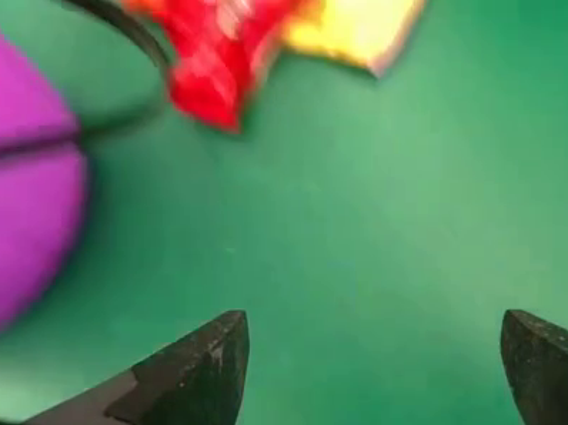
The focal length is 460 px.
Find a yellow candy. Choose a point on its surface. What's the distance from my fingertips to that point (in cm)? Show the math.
Where the fingertips would meet: pixel (378, 332), depth ≈ 10.9 cm
Yellow candy: pixel (350, 30), depth ≈ 20.3 cm
Forward = object depth - fingertip depth = 20.3 - 10.9 = 9.4 cm
Right of the fingertips ≈ -0.3 cm
Down from the fingertips ≈ -11.6 cm
Distance = sqrt(forward^2 + right^2 + down^2) = sqrt(9.4^2 + (-0.3)^2 + (-11.6)^2) = 14.9 cm
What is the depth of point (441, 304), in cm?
17.4
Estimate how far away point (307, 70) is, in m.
0.212
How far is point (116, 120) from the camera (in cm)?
23.0
